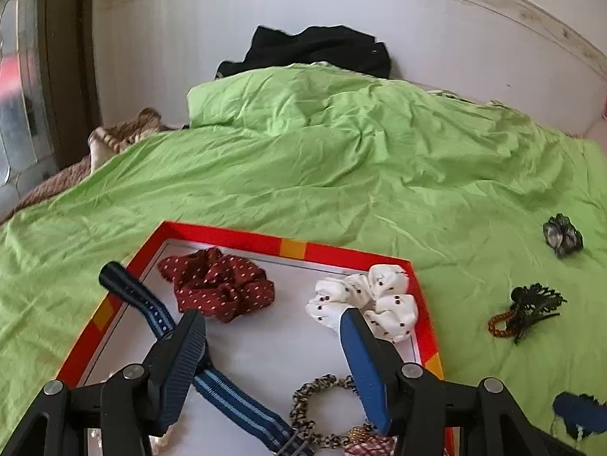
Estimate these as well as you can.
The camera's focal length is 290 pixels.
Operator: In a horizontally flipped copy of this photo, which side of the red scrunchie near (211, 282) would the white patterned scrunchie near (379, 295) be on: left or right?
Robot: left
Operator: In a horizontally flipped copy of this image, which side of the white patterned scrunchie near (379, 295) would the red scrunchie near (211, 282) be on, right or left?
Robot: right
